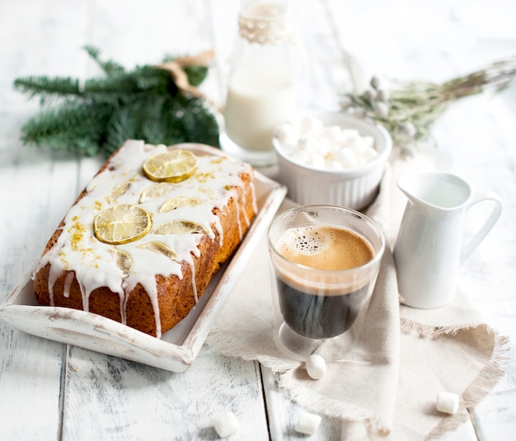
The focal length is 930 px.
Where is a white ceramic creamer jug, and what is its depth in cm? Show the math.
Position in the image: (436, 236)
Opposite edges: (419, 307), (451, 175)
Apparent size = sqrt((451 - 419)**2 + (307 - 175)**2) = 136 px
Actual size ~ 9.9 cm
Distance = focal length * actual size / apparent size = 930 * 9.9 / 136 = 67.7 cm
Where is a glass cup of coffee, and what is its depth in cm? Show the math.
Position in the image: (322, 278)
Opposite edges: (314, 352), (330, 205)
Apparent size = sqrt((330 - 314)**2 + (352 - 205)**2) = 148 px
Actual size ~ 10.3 cm
Distance = focal length * actual size / apparent size = 930 * 10.3 / 148 = 64.7 cm
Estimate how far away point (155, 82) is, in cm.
88.2
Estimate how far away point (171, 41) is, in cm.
105.0
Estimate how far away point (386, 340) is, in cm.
65.0
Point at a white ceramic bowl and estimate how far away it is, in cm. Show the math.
Position in the image: (337, 180)
Opposite edges: (288, 190), (391, 147)
Apparent size = sqrt((391 - 288)**2 + (190 - 147)**2) = 112 px
Actual size ~ 9.3 cm
Distance = focal length * actual size / apparent size = 930 * 9.3 / 112 = 77.2 cm
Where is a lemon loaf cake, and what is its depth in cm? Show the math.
Position in the image: (147, 234)
Opposite edges: (40, 303), (245, 163)
Apparent size = sqrt((245 - 40)**2 + (303 - 163)**2) = 248 px
Actual size ~ 18.0 cm
Distance = focal length * actual size / apparent size = 930 * 18.0 / 248 = 67.5 cm
